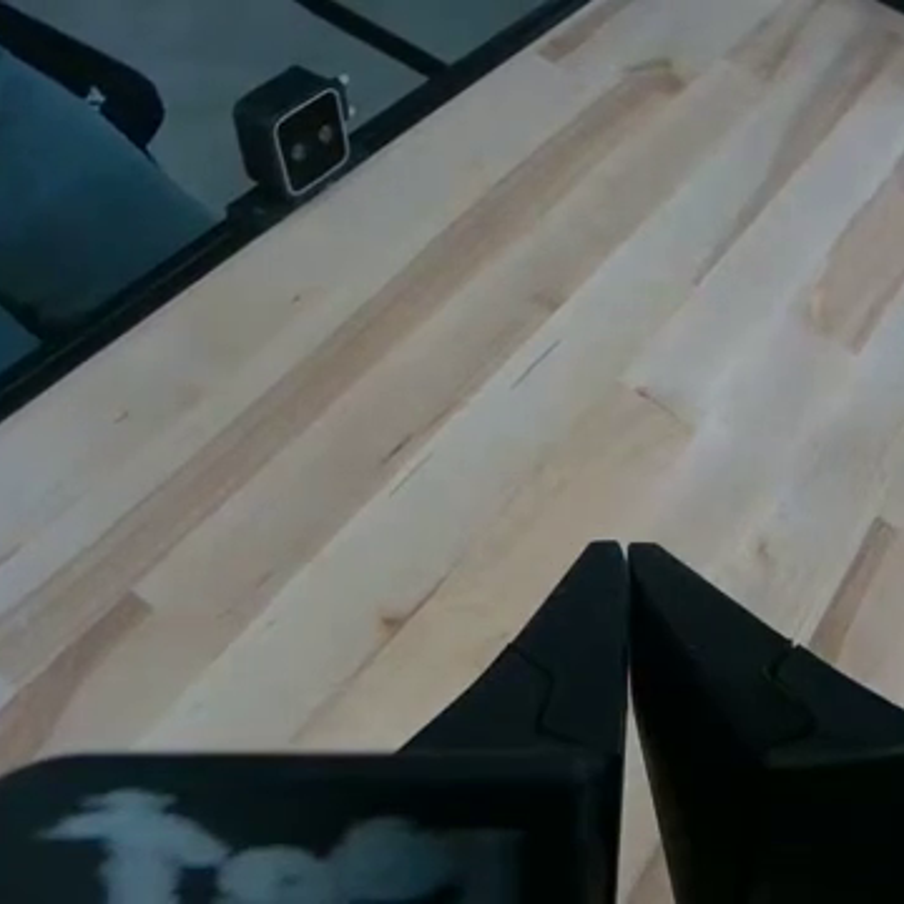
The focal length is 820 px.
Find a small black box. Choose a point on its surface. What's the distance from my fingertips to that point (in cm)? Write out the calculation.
Where the fingertips would meet: at (642, 591), depth ≈ 10.9 cm
Small black box: at (295, 111), depth ≈ 37.7 cm
Forward = object depth − fingertip depth = 37.7 − 10.9 = 26.8 cm
Right of the fingertips ≈ -13.5 cm
Down from the fingertips ≈ -17.6 cm
Straight-line distance = √(forward² + right² + down²) = √(26.8² + (-13.5)² + (-17.6)²) = 34.8 cm
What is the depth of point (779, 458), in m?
0.371
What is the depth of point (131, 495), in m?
0.321
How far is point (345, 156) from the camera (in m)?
0.421
